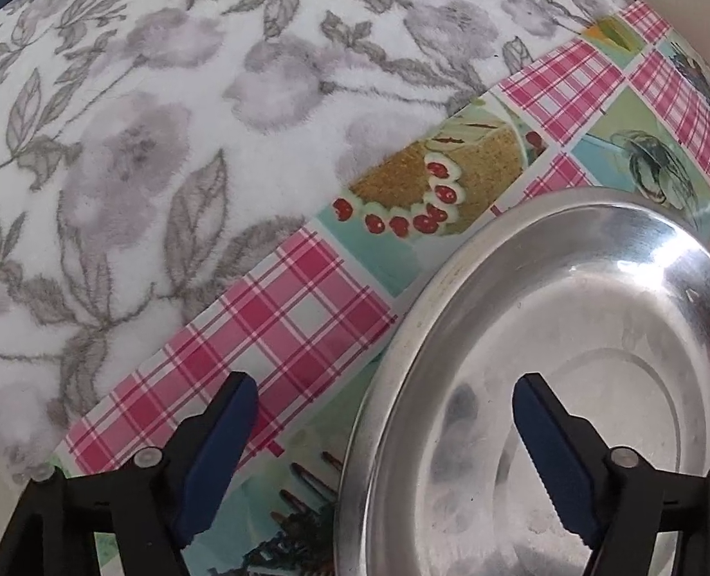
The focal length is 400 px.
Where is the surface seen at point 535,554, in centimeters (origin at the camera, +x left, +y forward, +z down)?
(-6.8, 11.7, 10.6)

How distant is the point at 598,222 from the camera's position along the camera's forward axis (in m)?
0.132

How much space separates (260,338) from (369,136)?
3.68 inches

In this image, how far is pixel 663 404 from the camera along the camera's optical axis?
143 millimetres

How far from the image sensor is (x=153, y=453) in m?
0.073

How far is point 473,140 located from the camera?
0.164 metres

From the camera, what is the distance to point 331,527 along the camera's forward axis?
112 mm

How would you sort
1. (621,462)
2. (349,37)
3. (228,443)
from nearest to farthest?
(621,462) < (228,443) < (349,37)

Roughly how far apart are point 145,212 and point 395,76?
129 millimetres

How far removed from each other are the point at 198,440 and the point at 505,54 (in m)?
0.237

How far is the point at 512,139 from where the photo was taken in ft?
0.551

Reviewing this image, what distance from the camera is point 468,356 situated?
0.444 feet

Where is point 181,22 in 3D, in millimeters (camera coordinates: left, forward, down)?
(99, 165, -144)

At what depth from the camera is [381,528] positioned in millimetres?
109

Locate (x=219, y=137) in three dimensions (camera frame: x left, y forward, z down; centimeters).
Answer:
(5.7, 14.8, -6.2)

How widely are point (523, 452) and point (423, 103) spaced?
0.156 metres

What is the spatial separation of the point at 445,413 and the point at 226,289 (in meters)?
0.087

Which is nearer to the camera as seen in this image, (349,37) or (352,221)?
(352,221)

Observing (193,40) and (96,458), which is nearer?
(96,458)

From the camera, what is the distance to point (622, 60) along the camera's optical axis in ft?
0.703

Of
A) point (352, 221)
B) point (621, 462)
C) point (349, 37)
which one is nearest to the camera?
point (621, 462)

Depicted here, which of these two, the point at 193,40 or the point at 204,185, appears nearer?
the point at 204,185

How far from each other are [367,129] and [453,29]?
102mm
